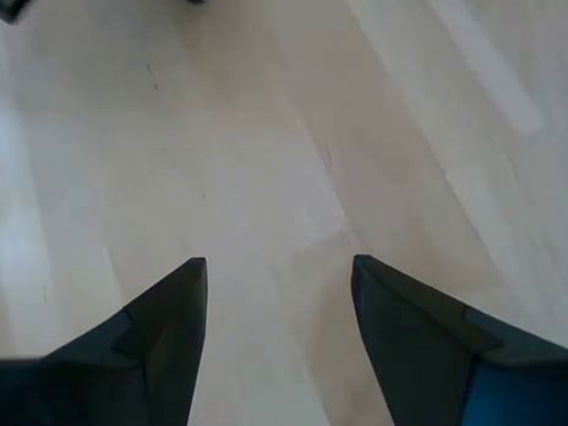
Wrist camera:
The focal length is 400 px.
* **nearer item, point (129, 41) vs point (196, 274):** point (196, 274)
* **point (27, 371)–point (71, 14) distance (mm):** 327
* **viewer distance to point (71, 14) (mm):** 281
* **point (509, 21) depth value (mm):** 191
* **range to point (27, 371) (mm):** 33
